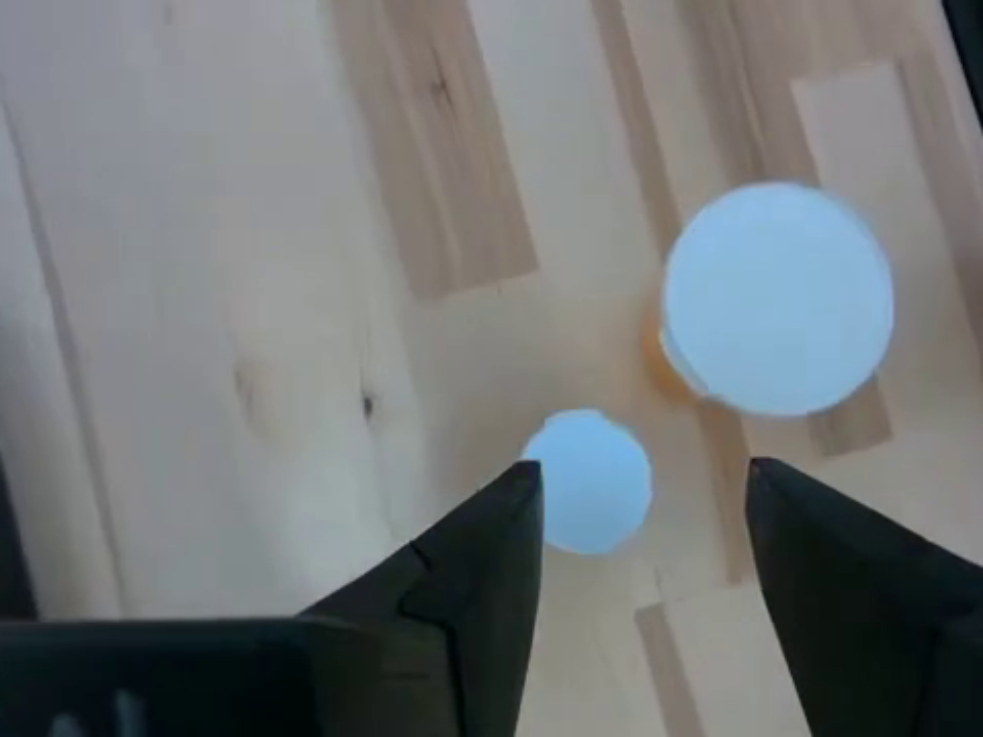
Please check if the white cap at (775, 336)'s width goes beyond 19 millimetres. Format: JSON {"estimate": true}
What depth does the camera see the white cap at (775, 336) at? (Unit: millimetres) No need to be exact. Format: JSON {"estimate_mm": 125}
